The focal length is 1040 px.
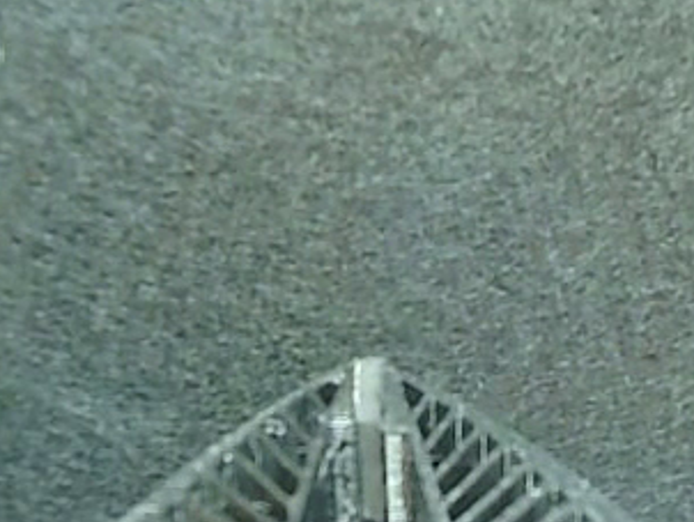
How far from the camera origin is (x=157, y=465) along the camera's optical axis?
0.140m

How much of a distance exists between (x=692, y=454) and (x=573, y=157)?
4.2 centimetres

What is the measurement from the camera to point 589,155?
133 mm

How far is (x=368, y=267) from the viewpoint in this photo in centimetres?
13.7

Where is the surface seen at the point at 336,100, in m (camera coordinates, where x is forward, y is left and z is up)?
(0.137, 0.001, 0.021)

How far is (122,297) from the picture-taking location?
0.141 meters

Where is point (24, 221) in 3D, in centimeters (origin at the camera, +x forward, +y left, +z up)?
(14.2, 4.2, 0.5)

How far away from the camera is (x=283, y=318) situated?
138 millimetres

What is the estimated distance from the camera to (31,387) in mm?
142

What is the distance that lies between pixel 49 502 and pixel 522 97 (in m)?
0.081

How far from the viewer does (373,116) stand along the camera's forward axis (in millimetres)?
137

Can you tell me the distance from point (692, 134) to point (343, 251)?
4.8 cm

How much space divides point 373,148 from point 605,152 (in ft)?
0.099

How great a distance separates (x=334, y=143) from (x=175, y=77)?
2.2cm

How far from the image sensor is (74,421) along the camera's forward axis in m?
0.142

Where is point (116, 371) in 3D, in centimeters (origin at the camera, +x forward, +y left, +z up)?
(14.1, 3.0, -1.4)

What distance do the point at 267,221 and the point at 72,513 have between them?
1.79 inches

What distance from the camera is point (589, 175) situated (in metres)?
0.133
